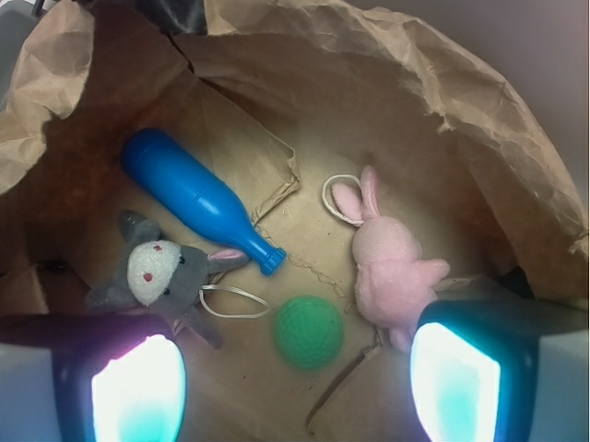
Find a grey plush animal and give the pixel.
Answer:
[158, 277]

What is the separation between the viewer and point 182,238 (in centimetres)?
17.0

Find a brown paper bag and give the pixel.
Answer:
(415, 83)

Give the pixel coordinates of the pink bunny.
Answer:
[387, 262]

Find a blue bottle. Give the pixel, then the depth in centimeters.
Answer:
(198, 197), 15.5 centimeters

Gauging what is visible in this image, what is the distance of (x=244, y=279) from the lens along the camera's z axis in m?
0.175

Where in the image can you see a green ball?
(309, 332)
